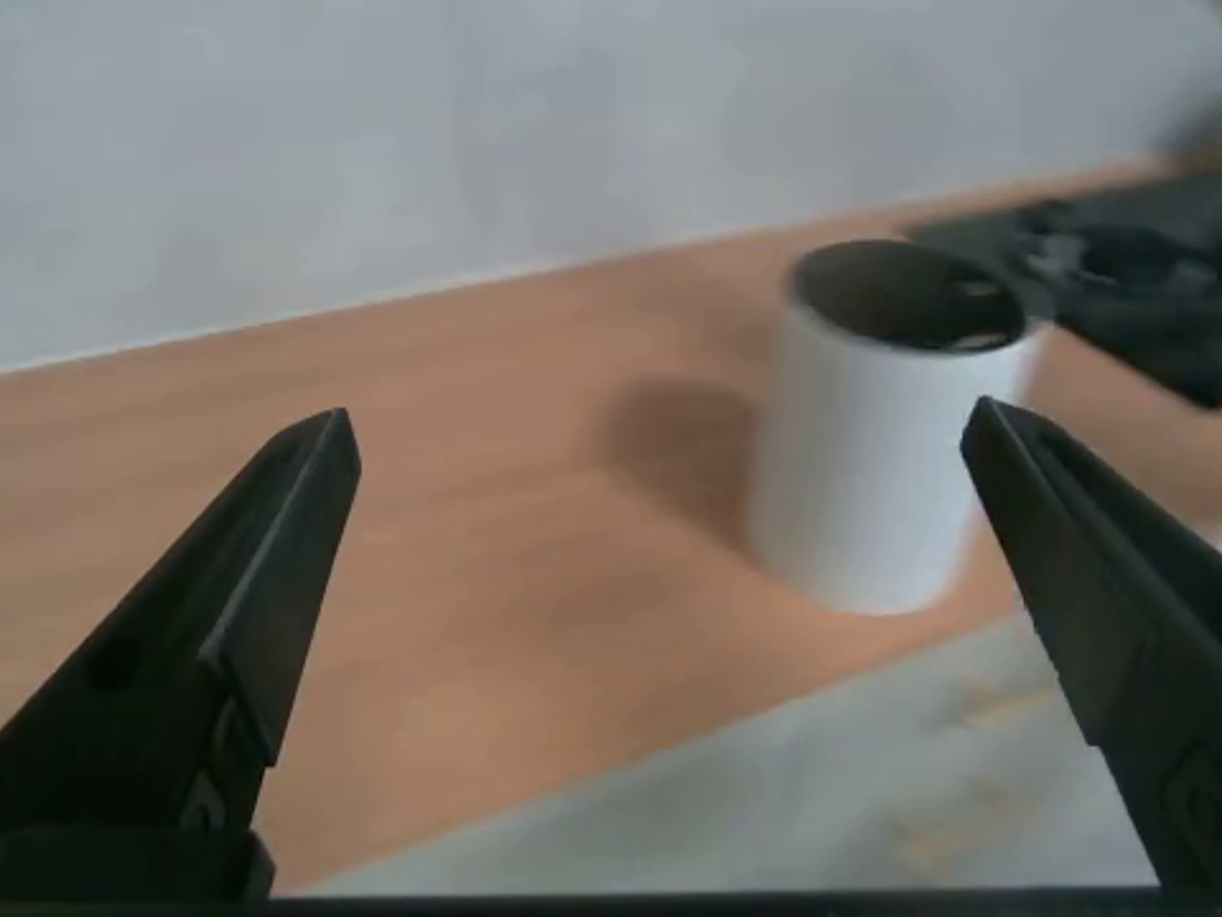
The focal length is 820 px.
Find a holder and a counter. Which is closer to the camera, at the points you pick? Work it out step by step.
Holder: at (887, 419), depth ~ 45.7 cm
Counter: at (459, 561), depth ~ 58.2 cm
Comparison: 45.7 < 58.2
Closer: holder
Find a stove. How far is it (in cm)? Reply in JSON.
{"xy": [1169, 255], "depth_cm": 96.8}
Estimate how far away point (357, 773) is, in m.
0.46
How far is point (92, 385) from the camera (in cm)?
73.6
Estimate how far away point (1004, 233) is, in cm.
102.4
